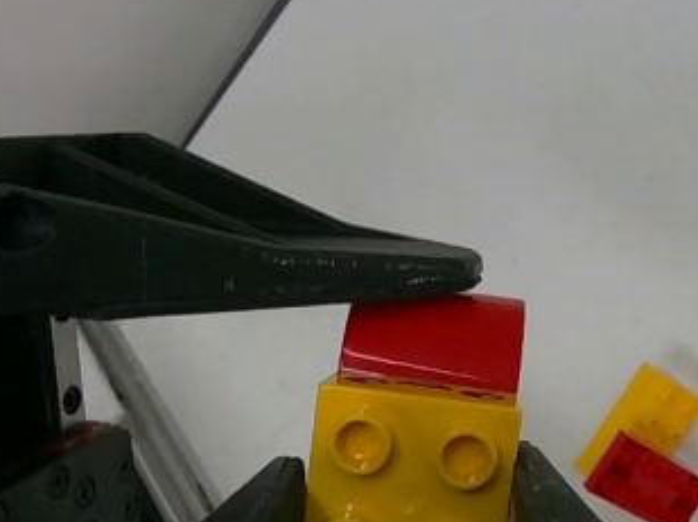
[request] need width of the red lego at (633,477)
Give it in centimeters.
[reply] about 3.0 centimeters
[request] Which of the red lego at (633,477) and the yellow lego brick at (407,493) is the camera farther from?
[reply] the red lego
